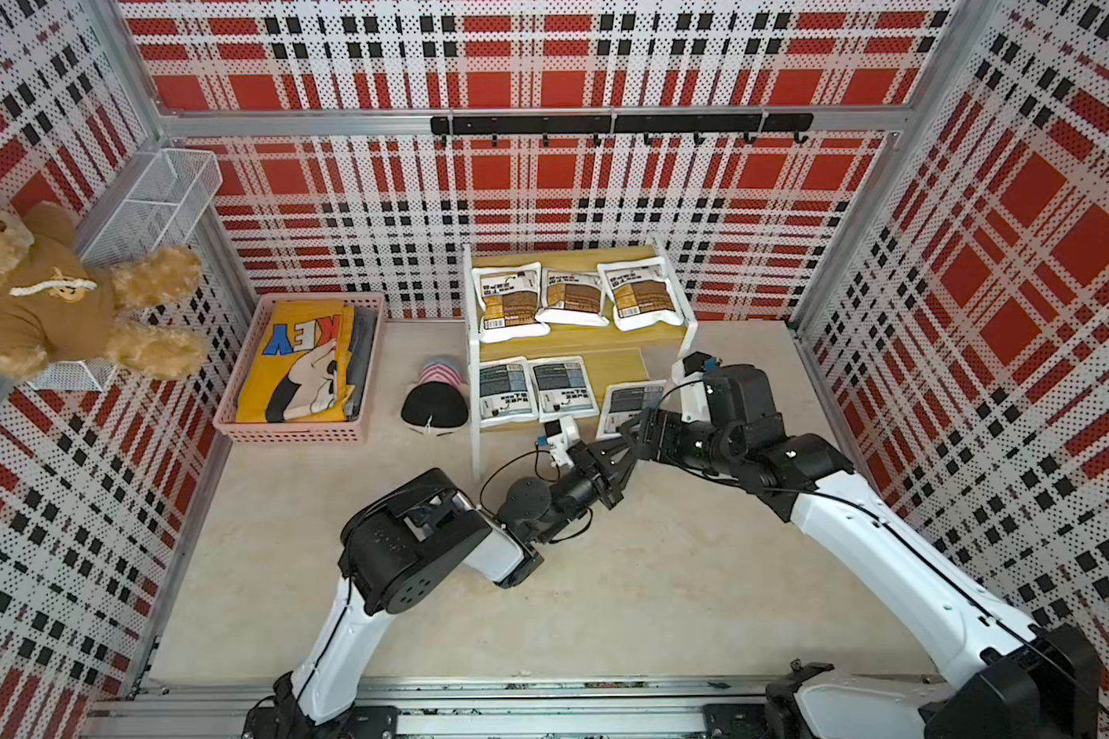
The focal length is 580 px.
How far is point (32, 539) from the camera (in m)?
0.68
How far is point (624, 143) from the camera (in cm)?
97.3
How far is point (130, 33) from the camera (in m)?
0.82
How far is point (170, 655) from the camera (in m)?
0.83
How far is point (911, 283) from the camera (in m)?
0.95
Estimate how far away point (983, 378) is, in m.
0.81
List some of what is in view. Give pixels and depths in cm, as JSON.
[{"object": "yellow printed folded cloth", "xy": [299, 370], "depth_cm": 106.3}, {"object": "black hook rail", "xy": [644, 125], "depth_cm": 92.8}, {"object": "black doll with striped hat", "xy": [436, 406], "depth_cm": 99.9}, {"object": "white wire mesh basket", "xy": [165, 203], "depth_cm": 79.3}, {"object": "pink plastic basket", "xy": [301, 371], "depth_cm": 106.3}]
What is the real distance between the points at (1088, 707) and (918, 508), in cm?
58.9
